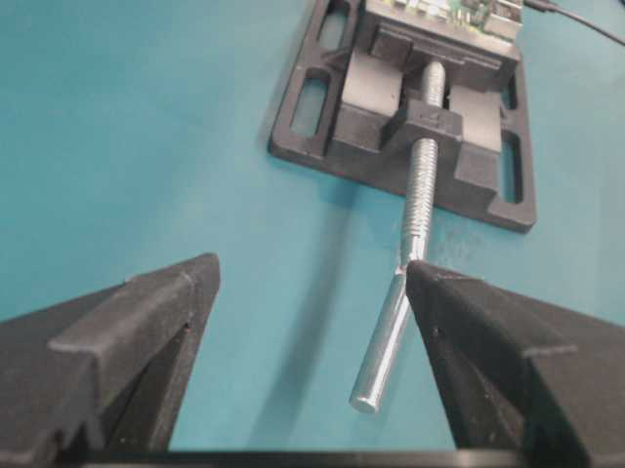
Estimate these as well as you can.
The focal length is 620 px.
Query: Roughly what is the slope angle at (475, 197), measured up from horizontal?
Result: 87 degrees
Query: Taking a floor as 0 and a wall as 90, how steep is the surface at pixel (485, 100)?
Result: 1 degree
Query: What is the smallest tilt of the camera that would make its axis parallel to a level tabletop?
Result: 49 degrees
